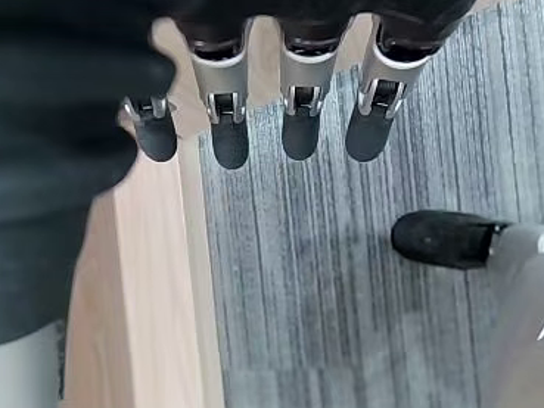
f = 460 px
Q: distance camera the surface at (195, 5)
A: Estimated at 0.069 metres.
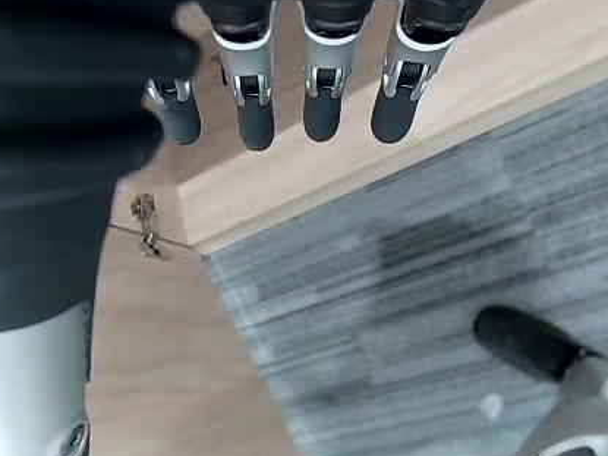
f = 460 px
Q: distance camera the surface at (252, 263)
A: Estimated at 0.755 metres.
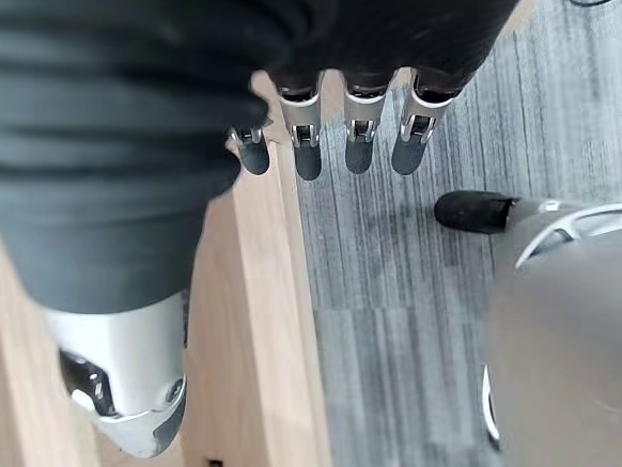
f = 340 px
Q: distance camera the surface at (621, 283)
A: Estimated at 0.146 metres.
